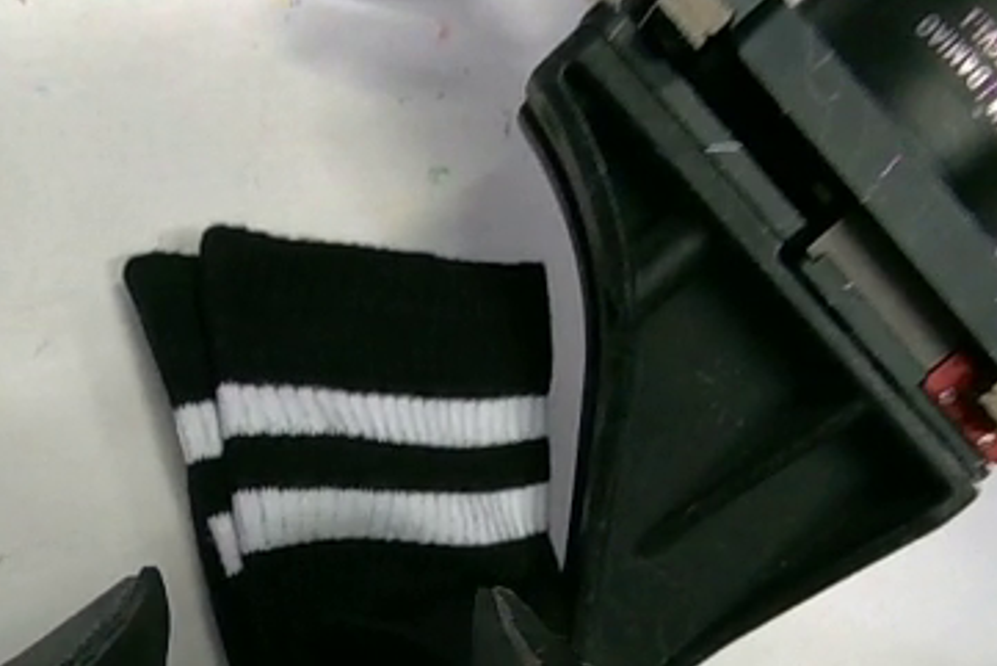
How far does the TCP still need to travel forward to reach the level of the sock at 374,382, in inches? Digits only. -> 2.5
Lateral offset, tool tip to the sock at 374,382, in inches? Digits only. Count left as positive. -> -0.3
